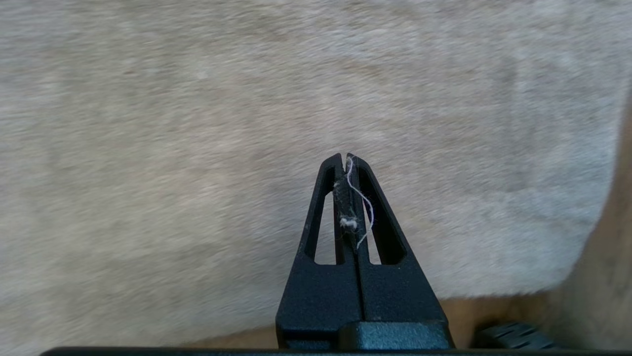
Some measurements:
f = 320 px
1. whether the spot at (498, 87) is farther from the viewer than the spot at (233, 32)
Yes.
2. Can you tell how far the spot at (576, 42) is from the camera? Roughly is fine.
362 millimeters.
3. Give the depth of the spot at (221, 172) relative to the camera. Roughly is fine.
313 millimeters.
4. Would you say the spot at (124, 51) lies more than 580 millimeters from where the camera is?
No.
